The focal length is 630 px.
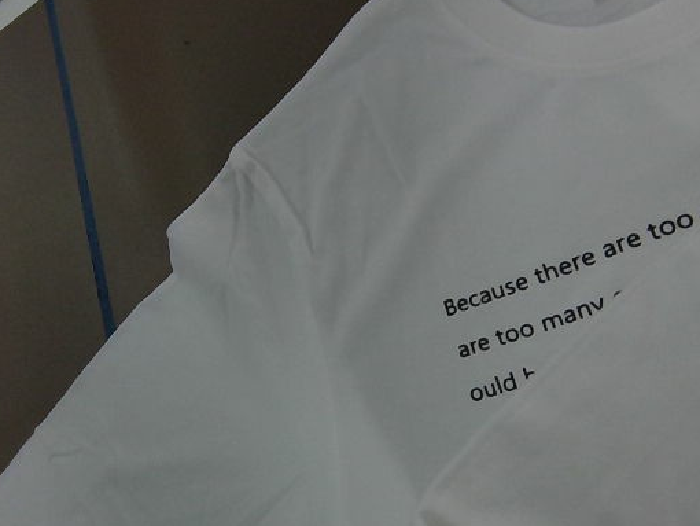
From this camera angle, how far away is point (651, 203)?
29.1 cm

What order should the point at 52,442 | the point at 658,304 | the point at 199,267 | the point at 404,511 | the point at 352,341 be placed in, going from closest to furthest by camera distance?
the point at 658,304, the point at 404,511, the point at 352,341, the point at 199,267, the point at 52,442

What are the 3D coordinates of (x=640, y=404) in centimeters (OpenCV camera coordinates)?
(10.5, 5.1, 22.5)

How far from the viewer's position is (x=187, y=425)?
406mm

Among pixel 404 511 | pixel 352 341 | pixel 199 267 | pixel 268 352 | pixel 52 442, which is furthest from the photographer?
pixel 52 442

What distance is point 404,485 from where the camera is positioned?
332mm

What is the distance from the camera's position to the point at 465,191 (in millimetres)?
334

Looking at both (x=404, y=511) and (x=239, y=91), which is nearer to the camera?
(x=404, y=511)

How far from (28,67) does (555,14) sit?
1.381ft

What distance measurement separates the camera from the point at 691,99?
11.33 inches

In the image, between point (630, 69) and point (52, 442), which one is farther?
point (52, 442)

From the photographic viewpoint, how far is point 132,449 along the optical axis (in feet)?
1.398

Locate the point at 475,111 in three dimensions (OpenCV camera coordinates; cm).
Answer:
(6.7, -8.0, 33.7)

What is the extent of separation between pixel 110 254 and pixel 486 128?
0.280 metres

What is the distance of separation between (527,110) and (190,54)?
0.793 feet

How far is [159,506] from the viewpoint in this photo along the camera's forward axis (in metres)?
0.410

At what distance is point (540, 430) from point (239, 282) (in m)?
0.230

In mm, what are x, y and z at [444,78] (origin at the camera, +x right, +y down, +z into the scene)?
(51, -100, 347)

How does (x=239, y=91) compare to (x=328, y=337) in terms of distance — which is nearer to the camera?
(x=328, y=337)

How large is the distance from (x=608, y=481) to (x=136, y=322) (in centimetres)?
32.4

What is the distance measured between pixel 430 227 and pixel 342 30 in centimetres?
13.4

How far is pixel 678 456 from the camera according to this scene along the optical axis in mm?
225

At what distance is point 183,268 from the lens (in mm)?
421
